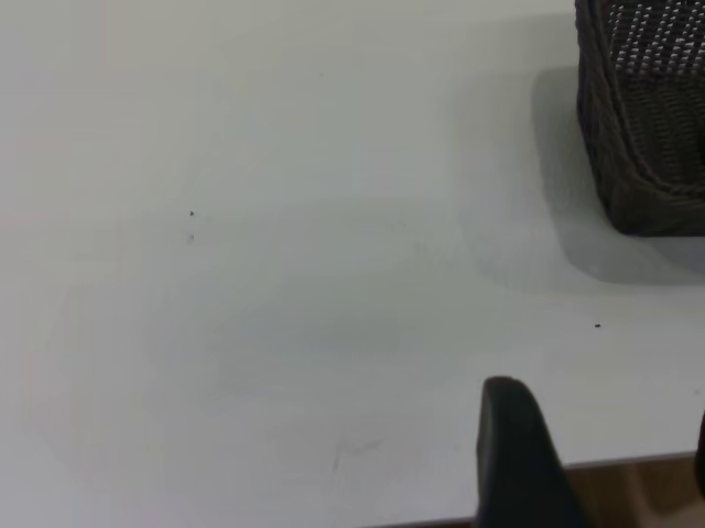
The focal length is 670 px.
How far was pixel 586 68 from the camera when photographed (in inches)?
18.00

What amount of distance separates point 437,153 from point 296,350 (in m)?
0.193

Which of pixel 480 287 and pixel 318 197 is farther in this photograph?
pixel 318 197

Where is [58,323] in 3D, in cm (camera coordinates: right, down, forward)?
(-20.2, 3.5, 45.7)

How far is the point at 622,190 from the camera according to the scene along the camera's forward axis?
16.61 inches

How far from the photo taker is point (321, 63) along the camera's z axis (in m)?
0.566

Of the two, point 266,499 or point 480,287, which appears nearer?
point 266,499

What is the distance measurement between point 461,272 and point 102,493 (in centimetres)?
26.9

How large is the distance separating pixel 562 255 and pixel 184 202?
277mm

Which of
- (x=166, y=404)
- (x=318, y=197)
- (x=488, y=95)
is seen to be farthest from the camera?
(x=488, y=95)

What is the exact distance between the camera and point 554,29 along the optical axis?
58.4 centimetres

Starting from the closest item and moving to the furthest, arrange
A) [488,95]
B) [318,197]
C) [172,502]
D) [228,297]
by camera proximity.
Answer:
[172,502] < [228,297] < [318,197] < [488,95]

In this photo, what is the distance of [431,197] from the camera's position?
1.654 ft

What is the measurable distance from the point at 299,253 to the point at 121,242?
127mm

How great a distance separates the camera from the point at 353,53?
571 mm

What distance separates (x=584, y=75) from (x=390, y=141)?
0.483ft

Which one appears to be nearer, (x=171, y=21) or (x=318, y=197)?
(x=318, y=197)

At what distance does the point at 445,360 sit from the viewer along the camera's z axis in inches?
17.45

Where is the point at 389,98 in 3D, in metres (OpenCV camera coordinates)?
(0.024, -0.141, 0.548)

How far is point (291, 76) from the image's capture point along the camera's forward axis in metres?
0.559

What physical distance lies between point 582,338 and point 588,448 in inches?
2.88

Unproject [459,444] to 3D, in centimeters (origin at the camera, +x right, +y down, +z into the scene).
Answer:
(6.2, 10.7, 41.7)

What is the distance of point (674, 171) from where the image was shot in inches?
19.68
